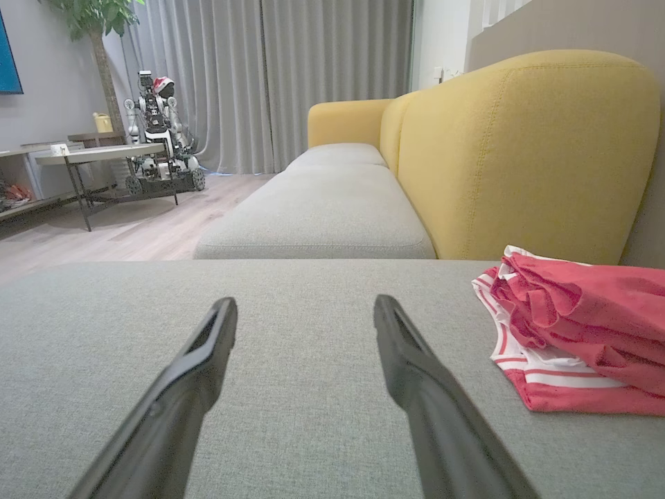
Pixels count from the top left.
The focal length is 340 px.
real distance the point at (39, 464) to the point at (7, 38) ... 335cm
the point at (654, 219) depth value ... 63cm
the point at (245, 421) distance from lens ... 27cm
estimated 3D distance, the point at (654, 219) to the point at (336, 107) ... 250cm
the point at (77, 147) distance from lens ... 251cm
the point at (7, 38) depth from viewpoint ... 220cm
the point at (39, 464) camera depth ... 23cm
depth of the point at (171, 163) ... 281cm
